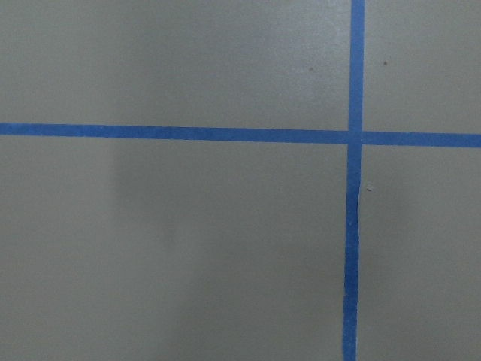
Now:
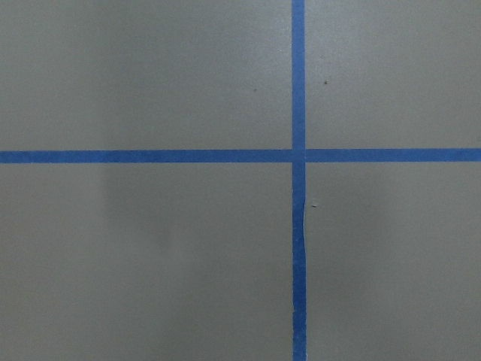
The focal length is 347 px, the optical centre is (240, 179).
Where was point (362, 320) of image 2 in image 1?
[415, 307]
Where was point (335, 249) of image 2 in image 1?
[390, 234]
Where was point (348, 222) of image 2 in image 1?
[404, 207]
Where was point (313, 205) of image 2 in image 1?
[368, 189]
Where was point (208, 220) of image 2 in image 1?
[260, 200]
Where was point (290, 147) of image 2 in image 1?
[346, 128]
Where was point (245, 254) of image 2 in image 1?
[296, 236]
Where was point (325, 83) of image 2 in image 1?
[385, 63]
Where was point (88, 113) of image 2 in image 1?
[141, 89]
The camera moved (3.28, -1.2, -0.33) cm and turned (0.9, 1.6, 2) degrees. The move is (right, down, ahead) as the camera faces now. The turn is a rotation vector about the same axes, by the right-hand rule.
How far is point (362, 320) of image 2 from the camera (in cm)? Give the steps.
Match in image 1: (415, 307)
Lens distortion: small
Corrected for the turn = (415, 307) rotated by (-0.9, -1.6, -2) degrees = (408, 305)
Shift in x = 408 − 362 = 46 px
Pixels from centre = 408 − 240 = 168 px
Depth = (focal length × move right − pixels from centre × move ahead) ÷ shift = (347 × 3.28 − 168 × (-0.33)) ÷ 46 = (1138.16 − (-55.44)) ÷ 46 = 1193.6 ÷ 46 = 25.9 cm
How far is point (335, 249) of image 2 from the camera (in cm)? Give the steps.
Match in image 1: (390, 234)
Lens distortion: small
Corrected for the turn = (390, 234) rotated by (-0.9, -1.6, -2) degrees = (381, 234)
Shift in x = 381 − 335 = 46 px
Pixels from centre = 381 − 240 = 141 px
Depth = (focal length × move right − pixels from centre × move ahead) ÷ shift = (347 × 3.28 − 141 × (-0.33)) ÷ 46 = (1138.16 − (-46.53)) ÷ 46 = 1184.69 ÷ 46 = 25.8 cm
